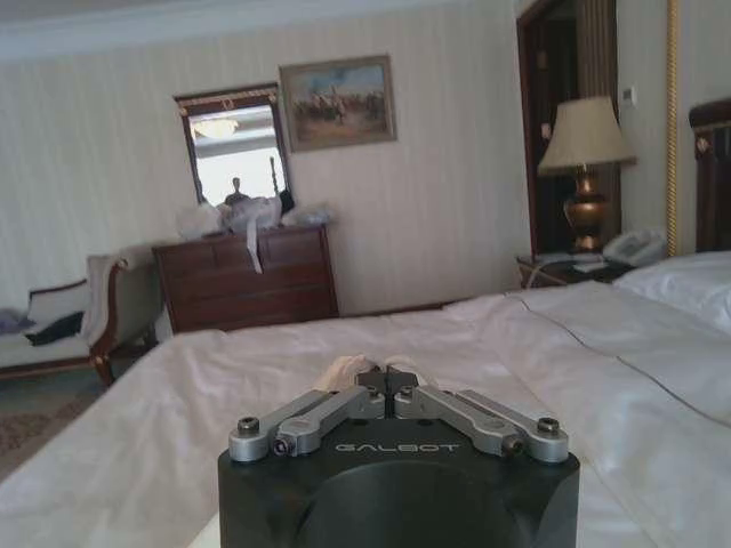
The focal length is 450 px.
### Compute the depth of the surface at (59, 424) in camera coordinates.
2.51 m

### Compute the depth of the surface at (189, 171) in camera coordinates.
3.38 m

### Compute the depth of the surface at (82, 73) in camera coordinates.
3.23 m

### Compute the depth of the surface at (464, 58) in camera coordinates.
3.31 m

